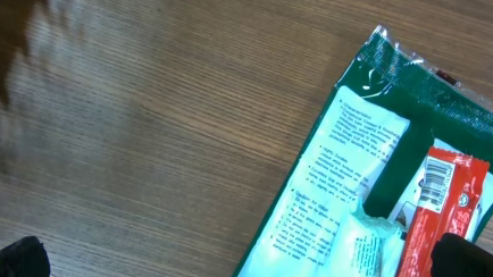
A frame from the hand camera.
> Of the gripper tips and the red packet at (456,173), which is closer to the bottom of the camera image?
The gripper tips.
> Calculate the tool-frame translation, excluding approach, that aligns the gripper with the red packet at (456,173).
Right 0.129 metres and down 0.049 metres.
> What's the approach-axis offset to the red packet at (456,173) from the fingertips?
Around 0.113 metres.
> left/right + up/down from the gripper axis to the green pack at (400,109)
Right 0.109 metres and down 0.027 metres.
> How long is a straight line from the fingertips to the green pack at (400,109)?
Around 0.195 metres.
